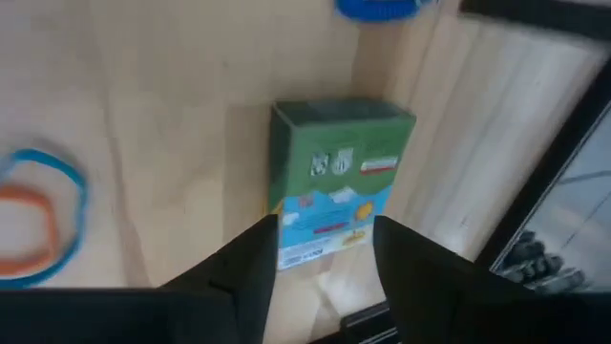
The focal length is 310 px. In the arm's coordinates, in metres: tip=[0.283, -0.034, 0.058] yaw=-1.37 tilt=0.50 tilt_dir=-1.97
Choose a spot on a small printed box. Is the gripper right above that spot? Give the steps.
Small printed box: pixel (338, 139)
Spot straight below the gripper: (282, 156)
Error right in the image ≈ 0.026 m
Error up in the image ≈ 0.005 m
Image right, in the arm's axes = (cos(yaw), sin(yaw)) = (cos(-1.37), sin(-1.37)) = (0.199, -0.980)
Image up, in the arm's axes = (-sin(yaw), cos(yaw)) = (0.980, 0.199)
Move = error right * image right + error up * image up = 0.026 * (0.199, -0.980) + 0.005 * (0.980, 0.199) = (0.010, -0.024) m
Target = tip + move = (0.283, -0.034) + (0.010, -0.024) = (0.293, -0.058) m
Length of the move = sqrt(0.010^2 + (-0.024)^2) = 0.026 m
Lined up (within 0.02 m)? 0.026 >= 0.02, so no
